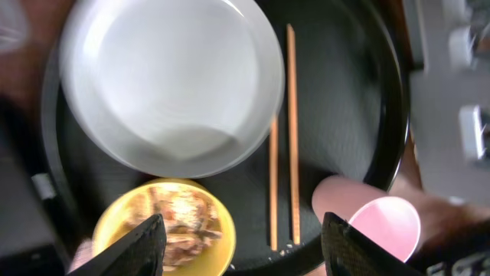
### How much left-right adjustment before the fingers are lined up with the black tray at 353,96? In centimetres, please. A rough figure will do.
Right: 12 cm.

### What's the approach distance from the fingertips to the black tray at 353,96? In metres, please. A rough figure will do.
About 0.20 m.

